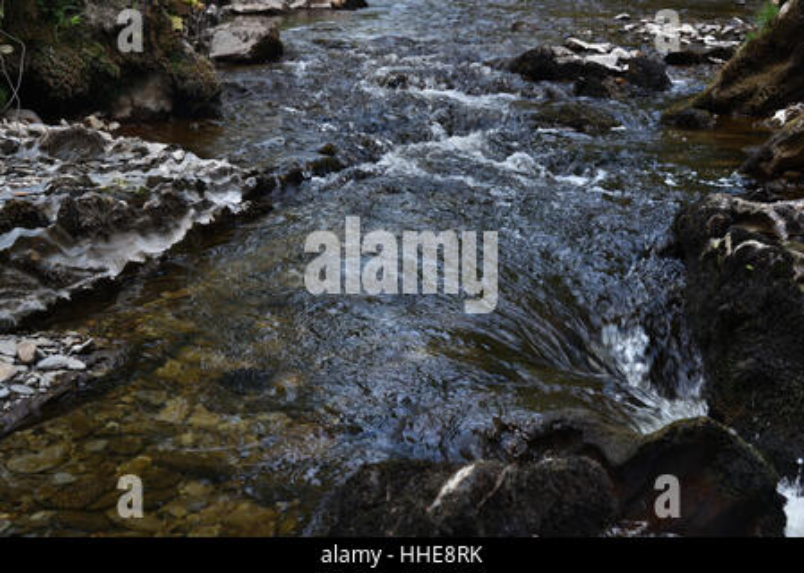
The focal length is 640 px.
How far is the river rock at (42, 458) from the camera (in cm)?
313.3
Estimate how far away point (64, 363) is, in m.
3.756
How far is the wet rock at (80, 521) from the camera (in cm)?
282.0
